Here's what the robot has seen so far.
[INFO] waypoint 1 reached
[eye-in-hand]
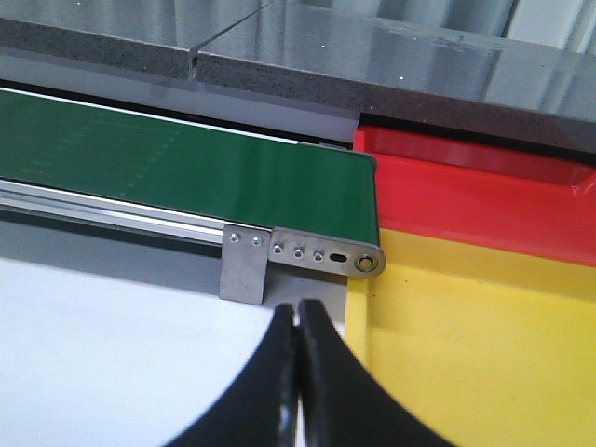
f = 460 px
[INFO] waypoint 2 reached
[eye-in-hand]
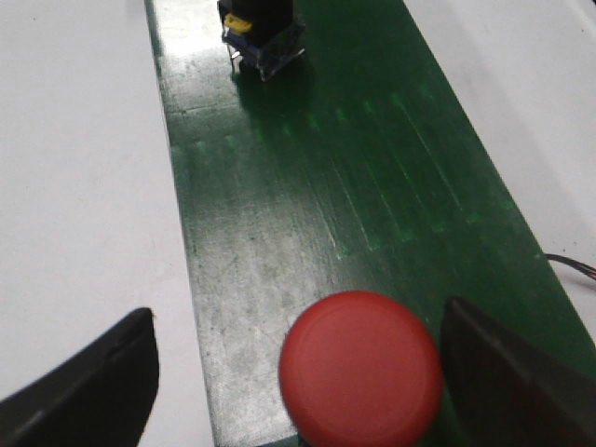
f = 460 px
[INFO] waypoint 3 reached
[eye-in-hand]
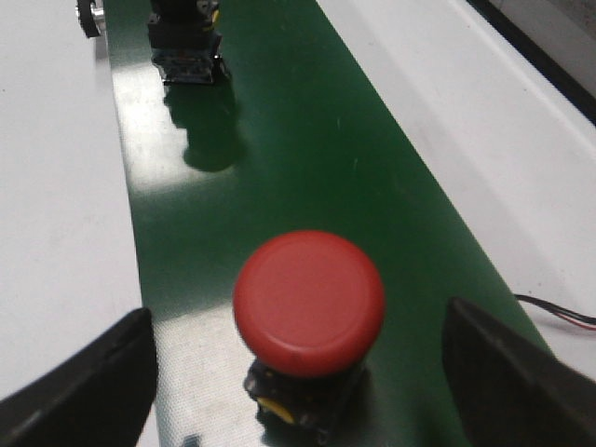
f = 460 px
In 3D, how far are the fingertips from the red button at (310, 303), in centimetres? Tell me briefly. It's 0.9 centimeters.
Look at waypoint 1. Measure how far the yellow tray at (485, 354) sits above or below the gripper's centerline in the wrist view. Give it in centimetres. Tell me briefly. Looks like 14.4 centimeters down.
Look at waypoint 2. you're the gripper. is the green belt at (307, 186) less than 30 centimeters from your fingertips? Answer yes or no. yes
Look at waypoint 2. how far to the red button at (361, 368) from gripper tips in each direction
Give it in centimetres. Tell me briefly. Go 1.3 centimeters to the right, 0.1 centimeters down and 0.9 centimeters back.
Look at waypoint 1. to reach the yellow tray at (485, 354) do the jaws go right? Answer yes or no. yes
